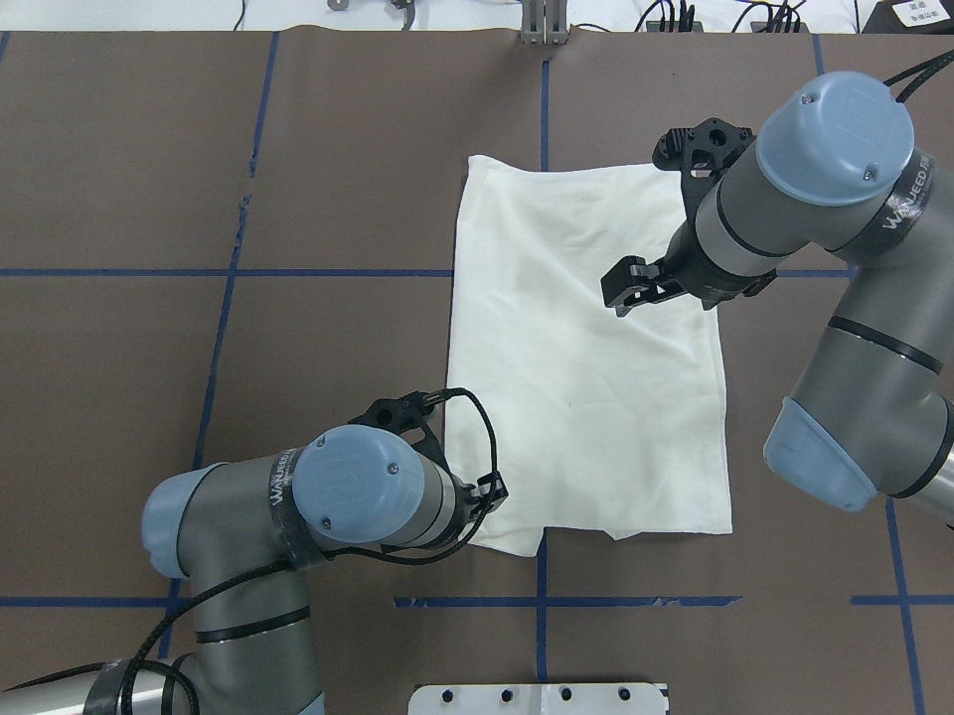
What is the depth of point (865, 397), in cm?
42.9
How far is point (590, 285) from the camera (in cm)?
88.4
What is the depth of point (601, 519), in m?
0.770
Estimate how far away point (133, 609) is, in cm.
74.9
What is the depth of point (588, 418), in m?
0.822
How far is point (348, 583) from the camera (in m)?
0.763
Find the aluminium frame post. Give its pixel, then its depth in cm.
(545, 22), 99.0 cm
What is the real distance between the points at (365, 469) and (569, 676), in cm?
40.8
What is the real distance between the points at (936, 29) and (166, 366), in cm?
121.1
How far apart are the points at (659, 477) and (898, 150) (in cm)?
48.2
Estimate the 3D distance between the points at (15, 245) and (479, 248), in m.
0.604
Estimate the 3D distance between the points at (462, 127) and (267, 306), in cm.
36.2
